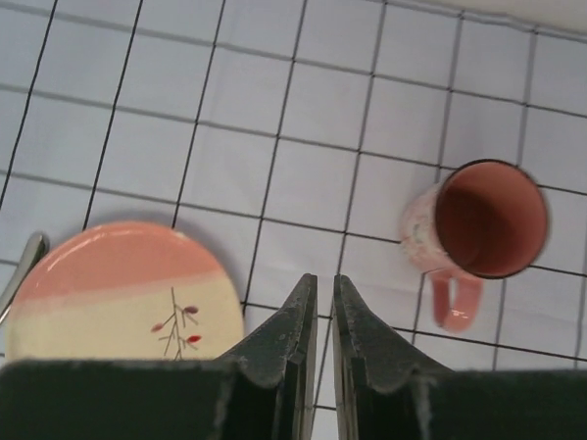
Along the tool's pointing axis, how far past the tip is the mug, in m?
0.160
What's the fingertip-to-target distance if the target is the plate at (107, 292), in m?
0.316
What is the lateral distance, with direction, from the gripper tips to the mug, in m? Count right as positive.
+0.141
